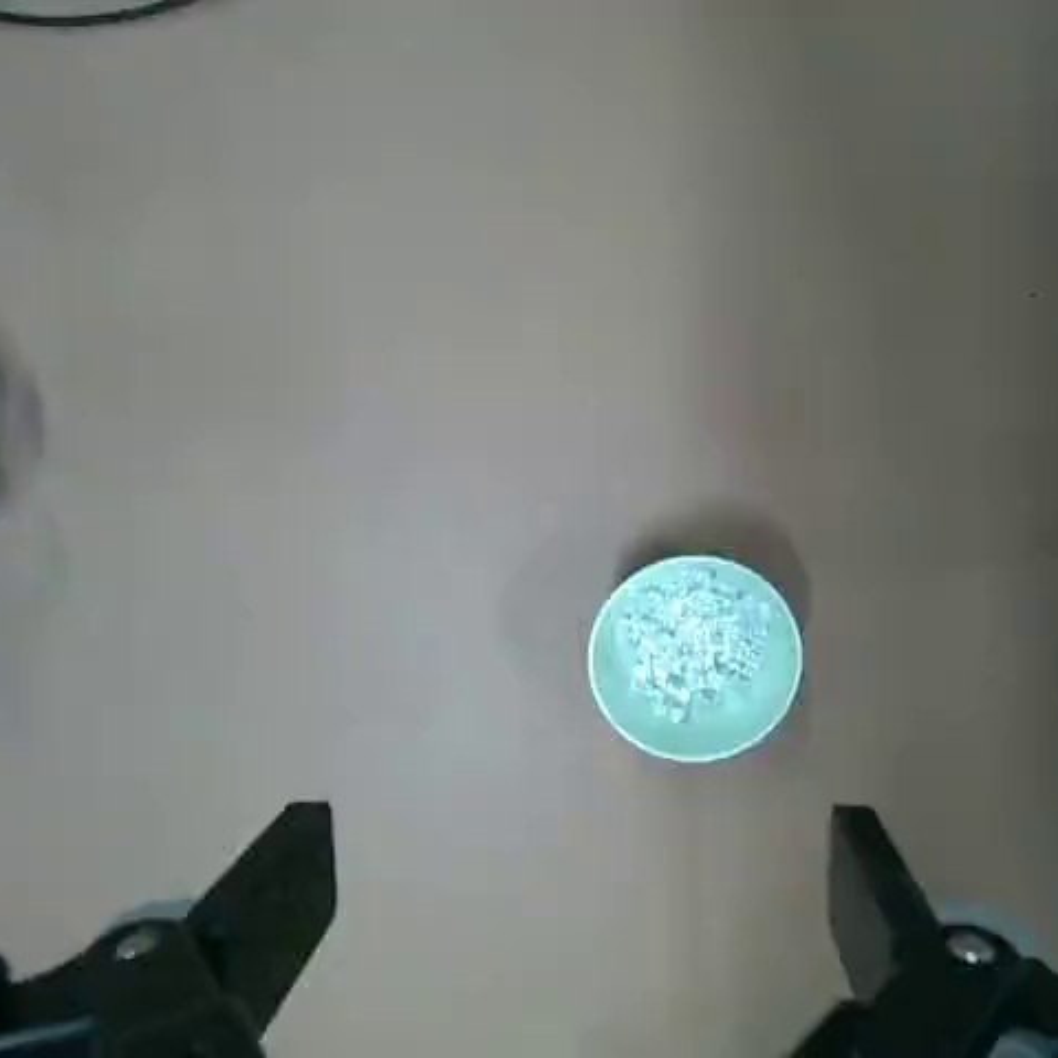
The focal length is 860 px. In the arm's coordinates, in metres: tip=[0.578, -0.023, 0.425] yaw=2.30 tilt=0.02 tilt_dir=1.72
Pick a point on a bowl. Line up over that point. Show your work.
Bowl: pixel (697, 660)
Going straight down, the gripper lands at: (621, 530)
Error right in the picture ≈ 0.049 m
Error up in the picture ≈ -0.086 m
Picture right, in the arm's axes = (cos(yaw), sin(yaw)) = (cos(2.30), sin(2.30)) = (-0.666, 0.746)
Picture up, in the arm's axes = (-sin(yaw), cos(yaw)) = (-0.746, -0.666)
Move = error right × picture right + error up × picture up = 0.049 × (-0.666, 0.746) + (-0.086) × (-0.746, -0.666) = (0.032, 0.094) m
New position = tip + move = (0.578, -0.023) + (0.032, 0.094) = (0.610, 0.071) m
Length of the move = √(0.032² + 0.094²) = 0.099 m
Lined up already (within 0.02 m)? 0.099 ≥ 0.02, so no
